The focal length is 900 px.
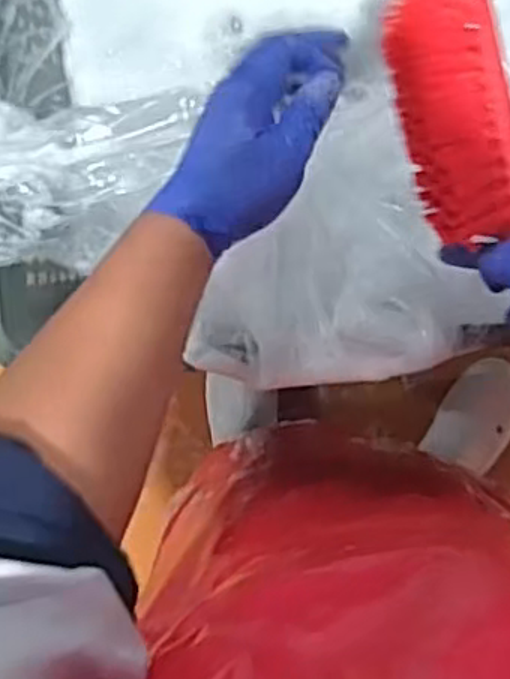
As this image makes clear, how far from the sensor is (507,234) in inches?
20.19

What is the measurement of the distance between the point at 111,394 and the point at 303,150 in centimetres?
16.9

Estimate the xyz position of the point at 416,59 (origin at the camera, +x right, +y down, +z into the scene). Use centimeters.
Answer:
(9.2, -16.0, 49.8)

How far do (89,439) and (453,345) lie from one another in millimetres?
276

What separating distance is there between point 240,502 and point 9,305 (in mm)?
232

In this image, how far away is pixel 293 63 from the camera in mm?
504

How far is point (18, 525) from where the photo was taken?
0.36 metres

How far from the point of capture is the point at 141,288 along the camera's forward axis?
441 mm

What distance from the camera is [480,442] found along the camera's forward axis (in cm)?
126.9

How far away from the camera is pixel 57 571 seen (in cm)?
35.5

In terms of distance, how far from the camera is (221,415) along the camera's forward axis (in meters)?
1.37

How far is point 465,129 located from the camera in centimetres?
49.5

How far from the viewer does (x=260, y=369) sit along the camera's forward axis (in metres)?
0.61

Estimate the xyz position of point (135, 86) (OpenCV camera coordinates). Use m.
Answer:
(-0.100, -0.216, 0.761)

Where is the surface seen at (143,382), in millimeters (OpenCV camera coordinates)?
(-53, 20, 443)

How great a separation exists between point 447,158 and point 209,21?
34.6 centimetres
